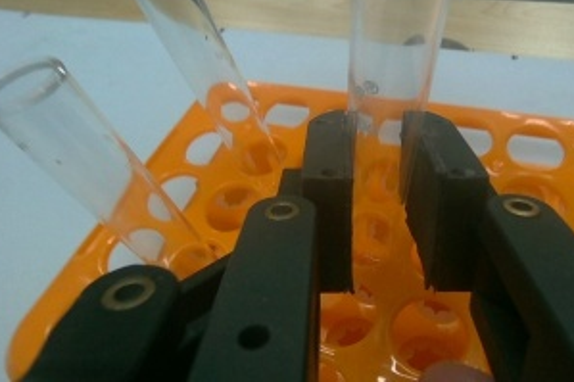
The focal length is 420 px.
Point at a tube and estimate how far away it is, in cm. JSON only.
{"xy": [35, 102], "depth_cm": 7.2}
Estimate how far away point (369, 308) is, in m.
0.10
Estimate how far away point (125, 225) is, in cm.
9.5
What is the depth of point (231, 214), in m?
0.13
